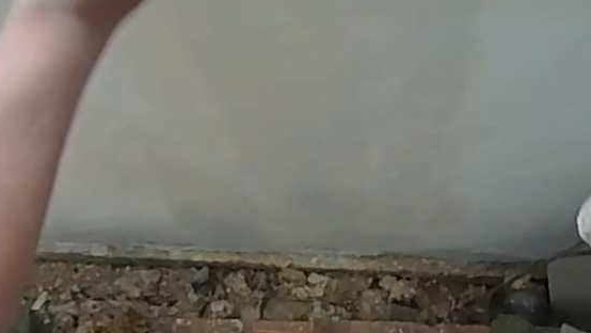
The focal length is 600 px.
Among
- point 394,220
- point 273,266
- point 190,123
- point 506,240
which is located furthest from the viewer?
point 273,266

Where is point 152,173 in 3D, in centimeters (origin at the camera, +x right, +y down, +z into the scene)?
(-27.9, 1.5, 119.8)

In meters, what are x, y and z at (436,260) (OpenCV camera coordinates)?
(0.392, 0.262, 1.624)

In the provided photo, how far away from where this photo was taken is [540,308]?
5.147 feet

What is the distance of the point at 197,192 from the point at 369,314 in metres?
0.677

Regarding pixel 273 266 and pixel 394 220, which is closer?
pixel 394 220

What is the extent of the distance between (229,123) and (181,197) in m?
0.403

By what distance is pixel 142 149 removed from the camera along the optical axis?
1.093m

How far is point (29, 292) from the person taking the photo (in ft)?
5.963

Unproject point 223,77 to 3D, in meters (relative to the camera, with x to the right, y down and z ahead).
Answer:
(-0.103, -0.129, 0.887)

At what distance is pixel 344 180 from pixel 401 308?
2.334 ft

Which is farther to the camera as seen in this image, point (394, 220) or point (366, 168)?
point (394, 220)

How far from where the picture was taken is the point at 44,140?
1.221ft

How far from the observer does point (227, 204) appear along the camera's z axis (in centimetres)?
132.3

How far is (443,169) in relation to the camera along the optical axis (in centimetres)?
108.9

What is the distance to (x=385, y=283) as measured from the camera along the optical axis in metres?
1.655

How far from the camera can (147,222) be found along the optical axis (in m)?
1.521

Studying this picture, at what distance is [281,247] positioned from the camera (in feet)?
5.402

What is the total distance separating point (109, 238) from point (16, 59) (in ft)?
4.447

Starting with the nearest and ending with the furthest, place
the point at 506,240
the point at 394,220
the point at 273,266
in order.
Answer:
the point at 394,220 < the point at 506,240 < the point at 273,266

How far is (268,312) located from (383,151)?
82.6cm

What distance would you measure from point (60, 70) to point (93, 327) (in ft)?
3.960

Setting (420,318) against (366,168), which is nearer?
(366,168)
